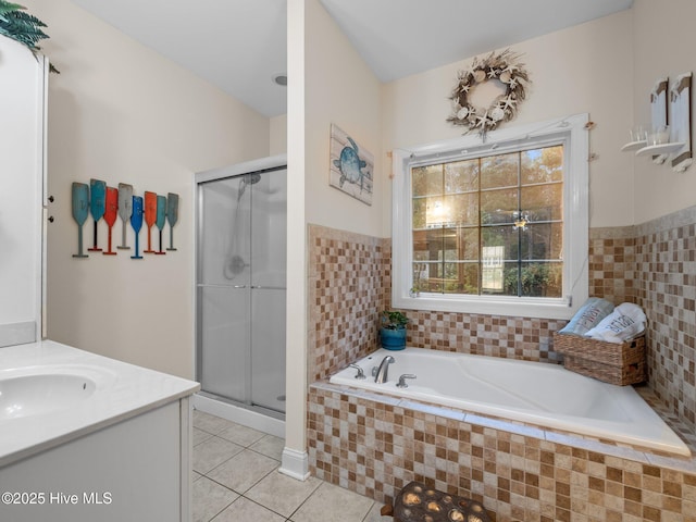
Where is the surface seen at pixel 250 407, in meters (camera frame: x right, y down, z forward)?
(-0.69, 1.04, 2.25)

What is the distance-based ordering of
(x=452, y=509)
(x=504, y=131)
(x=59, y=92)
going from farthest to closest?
(x=504, y=131), (x=59, y=92), (x=452, y=509)

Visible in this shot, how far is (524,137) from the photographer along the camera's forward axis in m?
2.08

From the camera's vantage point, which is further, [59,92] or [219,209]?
[219,209]

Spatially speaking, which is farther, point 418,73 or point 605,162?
point 418,73

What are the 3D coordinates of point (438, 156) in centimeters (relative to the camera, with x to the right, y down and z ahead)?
(68, -79, 238)

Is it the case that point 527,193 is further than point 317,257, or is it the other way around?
point 527,193

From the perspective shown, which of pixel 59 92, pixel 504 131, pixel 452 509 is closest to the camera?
pixel 452 509

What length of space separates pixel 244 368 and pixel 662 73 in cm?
286

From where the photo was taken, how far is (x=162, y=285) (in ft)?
7.31

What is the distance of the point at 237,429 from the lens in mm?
2162

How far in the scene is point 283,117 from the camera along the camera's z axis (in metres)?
3.08

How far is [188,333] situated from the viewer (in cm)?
241

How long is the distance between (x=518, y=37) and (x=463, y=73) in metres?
0.36

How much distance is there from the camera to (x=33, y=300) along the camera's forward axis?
128 cm

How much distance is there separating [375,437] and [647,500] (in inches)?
37.4

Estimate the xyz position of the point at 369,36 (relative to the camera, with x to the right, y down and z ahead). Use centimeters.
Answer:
(14, -145, 205)

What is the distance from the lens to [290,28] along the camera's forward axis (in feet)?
5.60

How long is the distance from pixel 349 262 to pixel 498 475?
51.2 inches

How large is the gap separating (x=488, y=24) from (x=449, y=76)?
0.40 metres

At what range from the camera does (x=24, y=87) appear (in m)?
1.27

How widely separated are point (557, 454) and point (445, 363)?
97 cm

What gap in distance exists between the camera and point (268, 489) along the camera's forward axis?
156 centimetres
